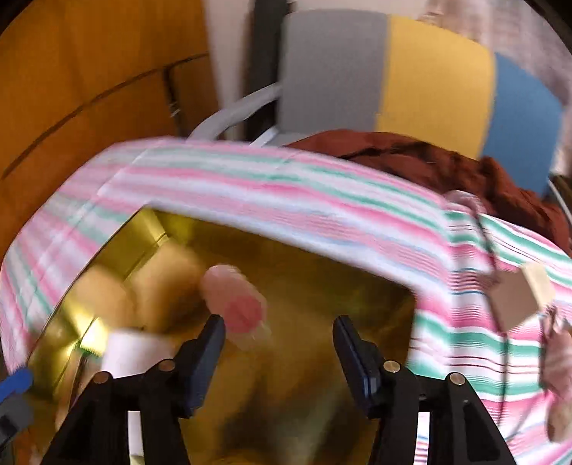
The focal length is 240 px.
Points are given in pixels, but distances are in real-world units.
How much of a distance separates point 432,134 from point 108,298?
890 mm

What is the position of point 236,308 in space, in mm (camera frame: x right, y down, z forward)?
(-31, 48, 141)

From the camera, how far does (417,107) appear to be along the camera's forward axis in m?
0.61

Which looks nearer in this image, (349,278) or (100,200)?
(349,278)

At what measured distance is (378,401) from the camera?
0.05 metres

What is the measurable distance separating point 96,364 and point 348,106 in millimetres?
890

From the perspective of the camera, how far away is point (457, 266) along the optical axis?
0.716ft

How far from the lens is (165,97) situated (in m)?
0.83

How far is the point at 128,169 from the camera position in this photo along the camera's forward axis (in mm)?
396

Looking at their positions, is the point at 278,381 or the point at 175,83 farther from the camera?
the point at 175,83

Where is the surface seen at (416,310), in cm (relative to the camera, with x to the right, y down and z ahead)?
(8.5, 4.8, 13.0)

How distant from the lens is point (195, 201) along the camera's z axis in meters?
0.29

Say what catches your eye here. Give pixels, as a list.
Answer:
- pale wooden block (525, 296)

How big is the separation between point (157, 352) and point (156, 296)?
4.9 centimetres

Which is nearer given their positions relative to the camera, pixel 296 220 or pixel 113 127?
pixel 296 220

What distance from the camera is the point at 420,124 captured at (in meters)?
0.64

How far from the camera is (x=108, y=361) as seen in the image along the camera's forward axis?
109 mm

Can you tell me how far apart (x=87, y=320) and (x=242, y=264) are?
0.578 ft
